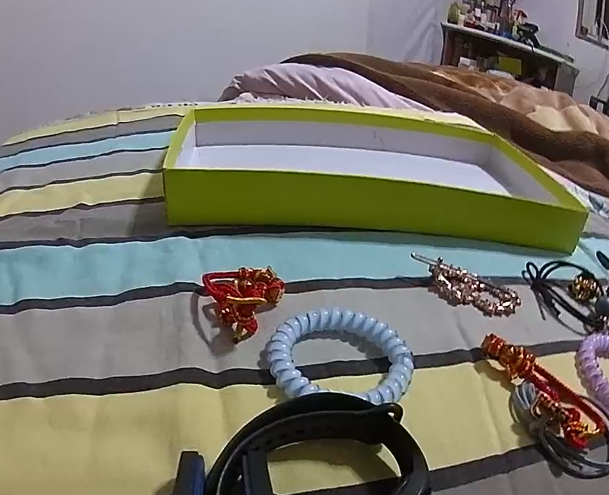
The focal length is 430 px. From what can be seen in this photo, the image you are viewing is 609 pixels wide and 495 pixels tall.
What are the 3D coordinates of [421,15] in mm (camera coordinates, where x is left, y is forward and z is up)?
(-678, 2075, 1293)

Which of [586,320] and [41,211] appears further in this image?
[41,211]

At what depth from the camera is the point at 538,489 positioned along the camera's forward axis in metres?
0.12

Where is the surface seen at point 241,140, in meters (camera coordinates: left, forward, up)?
(0.050, 0.362, 0.093)

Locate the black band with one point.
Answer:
[323, 430]

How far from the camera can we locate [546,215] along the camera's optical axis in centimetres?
25.6

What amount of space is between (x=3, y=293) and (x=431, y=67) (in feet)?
3.54

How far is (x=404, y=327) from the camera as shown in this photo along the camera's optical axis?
0.19 metres

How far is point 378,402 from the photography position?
14.1cm

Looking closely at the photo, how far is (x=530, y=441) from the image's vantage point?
0.14 meters

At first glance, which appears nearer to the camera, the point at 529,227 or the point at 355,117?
the point at 529,227

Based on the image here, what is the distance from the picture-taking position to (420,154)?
38.7cm

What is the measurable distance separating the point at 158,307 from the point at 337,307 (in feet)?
0.25

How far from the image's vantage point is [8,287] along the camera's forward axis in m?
0.18

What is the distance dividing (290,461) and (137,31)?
4.561ft

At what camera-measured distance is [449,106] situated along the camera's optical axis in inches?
29.04

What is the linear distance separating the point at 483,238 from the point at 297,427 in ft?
0.63

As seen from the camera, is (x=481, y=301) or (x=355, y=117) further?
(x=355, y=117)
